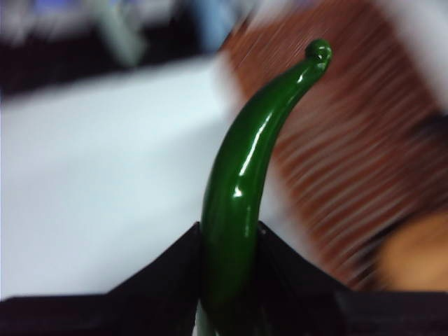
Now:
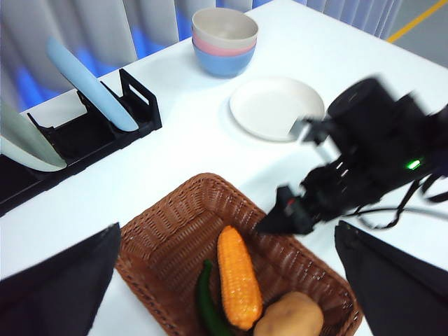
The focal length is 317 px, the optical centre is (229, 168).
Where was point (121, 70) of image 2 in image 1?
out of view
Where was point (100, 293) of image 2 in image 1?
on the gripper
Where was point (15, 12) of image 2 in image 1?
out of view
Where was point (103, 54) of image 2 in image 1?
out of view
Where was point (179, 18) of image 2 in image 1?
out of view
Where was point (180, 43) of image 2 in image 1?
out of view
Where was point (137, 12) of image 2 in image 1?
out of view
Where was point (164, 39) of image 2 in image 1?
out of view
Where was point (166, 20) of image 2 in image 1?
out of view
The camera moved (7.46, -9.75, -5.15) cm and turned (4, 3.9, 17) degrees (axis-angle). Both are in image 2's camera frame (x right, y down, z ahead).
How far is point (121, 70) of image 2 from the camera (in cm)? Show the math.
Same point in image 1: out of view, so can't triangulate
Depth ≈ 66.6 cm
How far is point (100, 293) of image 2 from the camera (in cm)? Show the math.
Same point in image 1: it moves with the camera, so can't triangulate
Depth ≈ 11.2 cm
